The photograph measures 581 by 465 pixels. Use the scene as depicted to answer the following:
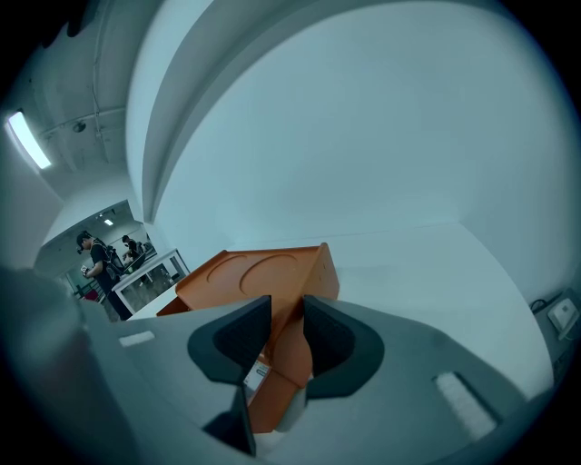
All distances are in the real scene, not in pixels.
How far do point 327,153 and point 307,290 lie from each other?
0.286 metres

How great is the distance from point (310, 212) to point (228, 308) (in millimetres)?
319

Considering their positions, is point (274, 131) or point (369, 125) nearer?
point (369, 125)

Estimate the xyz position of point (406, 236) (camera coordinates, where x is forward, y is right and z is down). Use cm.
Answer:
(24.2, 24.9, 1.2)

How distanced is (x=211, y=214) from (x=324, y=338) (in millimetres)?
709

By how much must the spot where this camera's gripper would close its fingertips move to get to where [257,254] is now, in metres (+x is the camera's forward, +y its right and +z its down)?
(0.109, -0.046, -0.014)

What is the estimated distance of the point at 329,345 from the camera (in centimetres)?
7.0

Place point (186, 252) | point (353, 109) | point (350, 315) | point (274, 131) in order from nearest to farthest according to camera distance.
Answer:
point (350, 315) → point (353, 109) → point (274, 131) → point (186, 252)

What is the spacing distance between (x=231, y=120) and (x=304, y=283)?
19.73 inches

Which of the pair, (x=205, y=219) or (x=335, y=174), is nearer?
(x=335, y=174)

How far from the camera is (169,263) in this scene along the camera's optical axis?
2104 mm

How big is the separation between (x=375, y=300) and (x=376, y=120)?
12.63 inches

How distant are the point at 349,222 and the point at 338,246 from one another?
0.068 meters

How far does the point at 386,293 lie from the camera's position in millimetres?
165

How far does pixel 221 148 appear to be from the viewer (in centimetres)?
41.5

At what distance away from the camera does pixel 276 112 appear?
0.280 meters

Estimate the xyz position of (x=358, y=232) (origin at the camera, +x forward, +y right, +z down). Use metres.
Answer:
(0.325, 0.172, 0.003)

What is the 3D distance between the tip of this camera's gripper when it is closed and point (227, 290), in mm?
90

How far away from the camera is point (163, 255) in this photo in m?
1.346

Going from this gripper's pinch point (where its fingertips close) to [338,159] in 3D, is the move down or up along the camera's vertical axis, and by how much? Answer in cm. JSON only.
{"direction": "up", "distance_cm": 21.1}

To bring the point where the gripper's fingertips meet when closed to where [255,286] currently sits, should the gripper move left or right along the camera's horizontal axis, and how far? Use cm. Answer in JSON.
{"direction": "left", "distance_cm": 3.3}

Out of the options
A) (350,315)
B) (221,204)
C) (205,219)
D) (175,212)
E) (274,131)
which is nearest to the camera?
(350,315)

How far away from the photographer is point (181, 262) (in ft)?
4.760

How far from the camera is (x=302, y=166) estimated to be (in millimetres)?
320

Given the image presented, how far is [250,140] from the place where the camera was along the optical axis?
1.149 feet

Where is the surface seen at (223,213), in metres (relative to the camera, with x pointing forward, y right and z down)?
(0.568, -0.294, -0.075)
